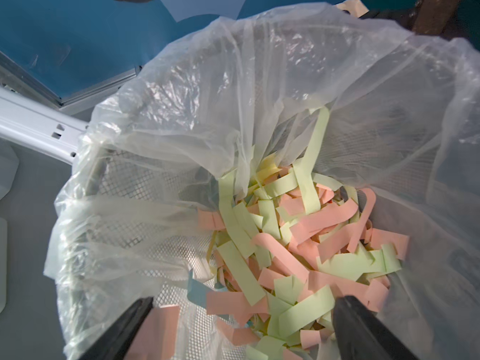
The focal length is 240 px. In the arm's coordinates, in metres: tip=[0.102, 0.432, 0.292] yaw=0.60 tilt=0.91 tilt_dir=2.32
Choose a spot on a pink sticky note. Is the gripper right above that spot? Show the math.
Pink sticky note: at (152, 348)
Spot straight below the gripper: (272, 301)
Offset right in the image: about -0.029 m
Offset up in the image: about -0.010 m
Image right, in the arm's axes = (cos(yaw), sin(yaw)) = (cos(0.60), sin(0.60)) = (0.825, 0.565)
Image up, in the arm's axes = (-sin(yaw), cos(yaw)) = (-0.565, 0.825)
Move = offset right * image right + offset up * image up = -0.029 * (0.825, 0.565) + (-0.010) * (-0.565, 0.825) = (-0.018, -0.025) m
Target = tip + move = (0.102, 0.432) + (-0.018, -0.025) = (0.084, 0.407) m
Length of the move = sqrt((-0.018)^2 + (-0.025)^2) = 0.031 m
Lined up (within 0.02 m)? 0.031 >= 0.02, so no
